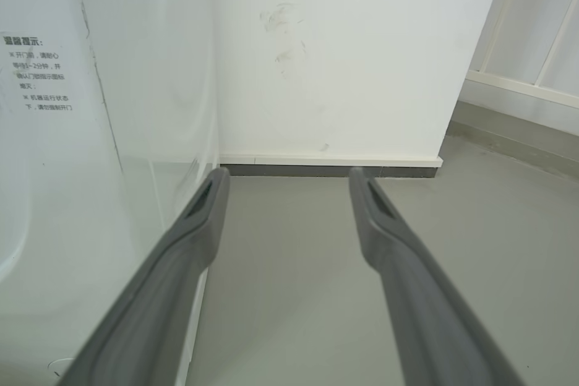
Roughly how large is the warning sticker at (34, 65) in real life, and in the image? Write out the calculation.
True span ~ 4.7 cm
Edge pixels: (27, 34), (45, 110)
Apparent span = sqrt((45 - 27)**2 + (110 - 34)**2) = 78 px
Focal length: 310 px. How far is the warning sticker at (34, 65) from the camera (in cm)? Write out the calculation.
Depth = focal length * true span / apparent span = 310 * 4.7 / 78 = 18.7 cm
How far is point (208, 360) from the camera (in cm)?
50.8
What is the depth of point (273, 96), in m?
0.87
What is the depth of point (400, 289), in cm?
7.2
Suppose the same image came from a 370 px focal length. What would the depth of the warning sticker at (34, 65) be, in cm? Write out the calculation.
Depth = focal length * true span / apparent span = 370 * 4.7 / 78 = 22.3 cm
